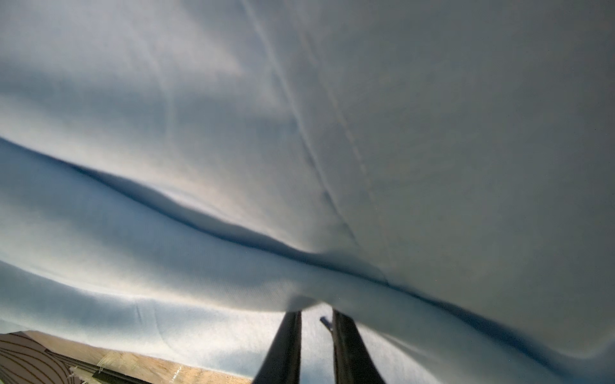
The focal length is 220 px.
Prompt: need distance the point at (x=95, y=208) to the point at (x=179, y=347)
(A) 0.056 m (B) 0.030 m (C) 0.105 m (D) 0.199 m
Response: (C)

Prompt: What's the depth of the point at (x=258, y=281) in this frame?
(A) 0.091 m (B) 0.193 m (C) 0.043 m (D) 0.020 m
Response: (A)

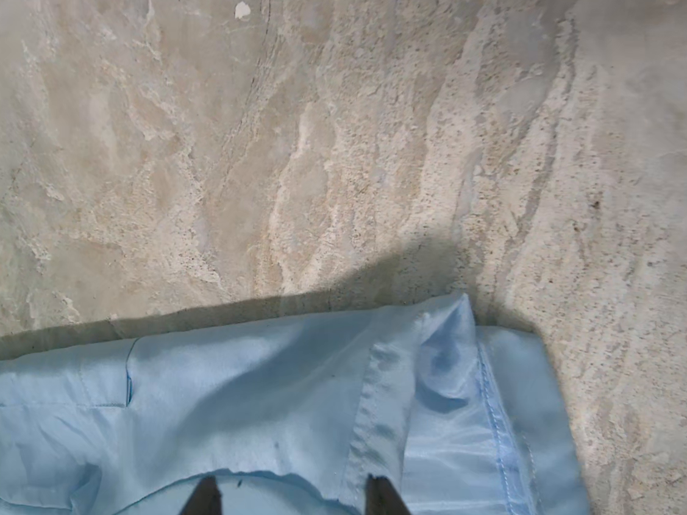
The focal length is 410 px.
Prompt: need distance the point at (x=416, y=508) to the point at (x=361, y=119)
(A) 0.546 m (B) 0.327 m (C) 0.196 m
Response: (C)

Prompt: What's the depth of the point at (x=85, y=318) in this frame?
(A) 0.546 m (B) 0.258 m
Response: (B)

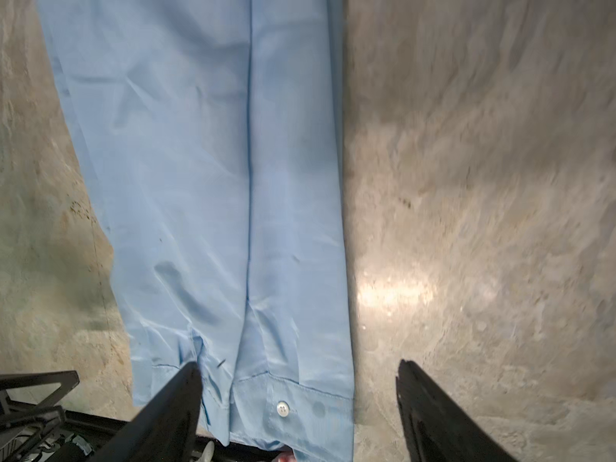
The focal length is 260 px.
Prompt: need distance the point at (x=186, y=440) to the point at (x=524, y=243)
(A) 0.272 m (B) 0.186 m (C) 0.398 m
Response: (B)

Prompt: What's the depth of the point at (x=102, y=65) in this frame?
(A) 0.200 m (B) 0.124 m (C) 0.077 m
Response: (A)

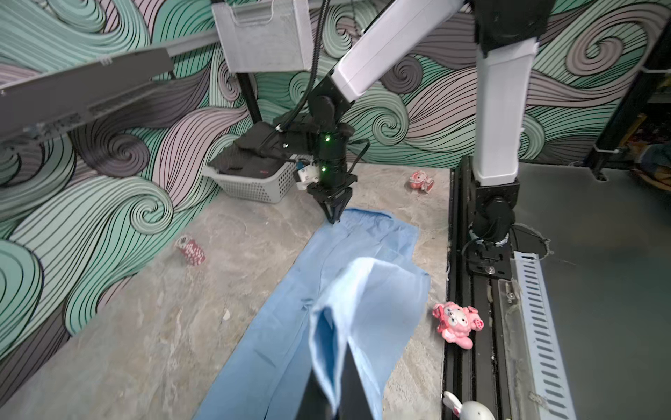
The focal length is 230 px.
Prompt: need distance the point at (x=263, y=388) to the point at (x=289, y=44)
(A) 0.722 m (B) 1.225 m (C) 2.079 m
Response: (A)

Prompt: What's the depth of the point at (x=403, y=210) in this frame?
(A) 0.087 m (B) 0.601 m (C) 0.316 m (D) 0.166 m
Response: (B)

